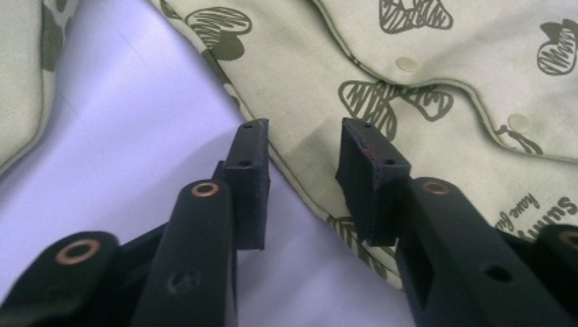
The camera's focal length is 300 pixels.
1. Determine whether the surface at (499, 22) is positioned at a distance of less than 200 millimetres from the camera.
Yep.
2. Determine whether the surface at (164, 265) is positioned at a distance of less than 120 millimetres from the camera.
Yep.
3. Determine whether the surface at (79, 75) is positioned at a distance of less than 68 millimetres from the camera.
Nope.
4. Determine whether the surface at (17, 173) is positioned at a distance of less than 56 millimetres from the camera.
Nope.
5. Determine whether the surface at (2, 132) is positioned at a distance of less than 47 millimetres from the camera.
Nope.
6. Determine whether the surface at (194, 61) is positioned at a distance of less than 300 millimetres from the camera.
Yep.
